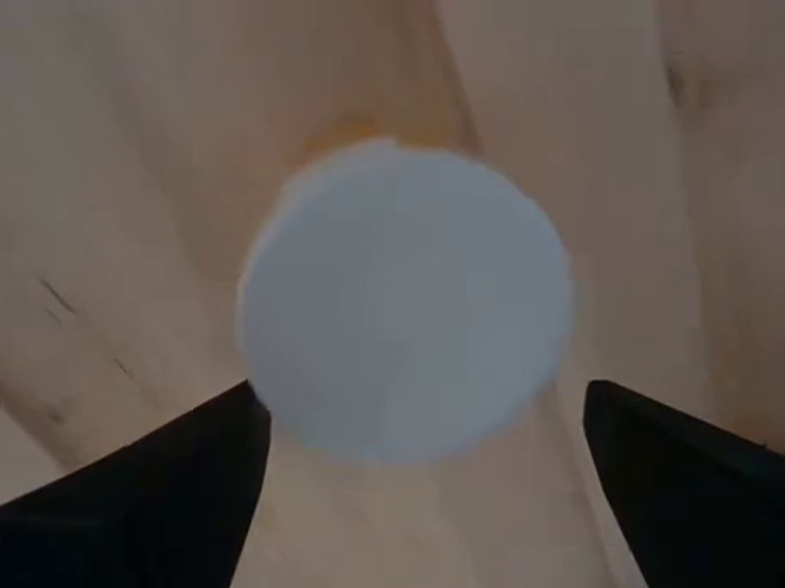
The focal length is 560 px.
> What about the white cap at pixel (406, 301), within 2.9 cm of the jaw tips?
No.
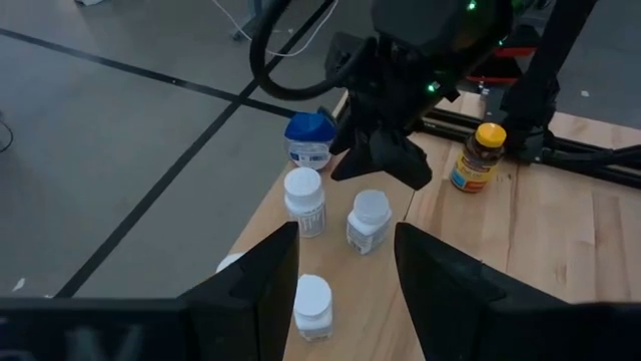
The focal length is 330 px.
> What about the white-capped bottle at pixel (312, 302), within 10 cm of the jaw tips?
No.
